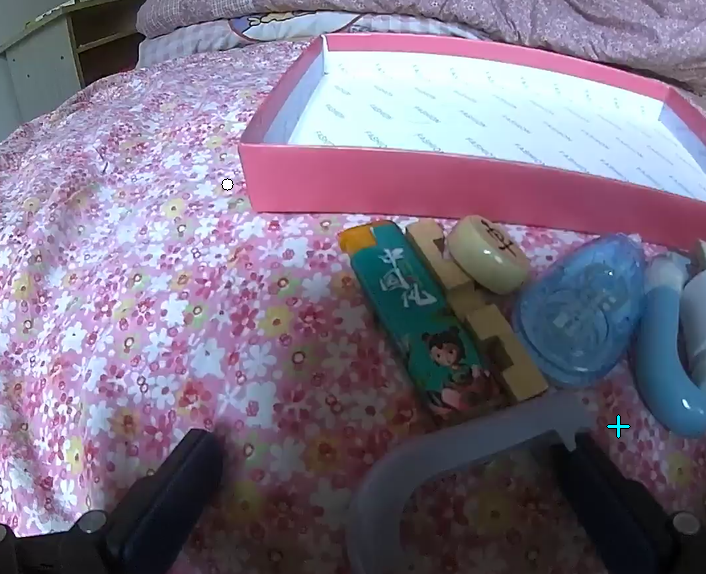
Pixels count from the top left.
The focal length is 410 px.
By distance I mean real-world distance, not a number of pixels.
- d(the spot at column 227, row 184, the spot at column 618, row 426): 197 mm.
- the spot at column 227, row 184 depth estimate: 194 mm.
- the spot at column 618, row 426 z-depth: 102 mm.
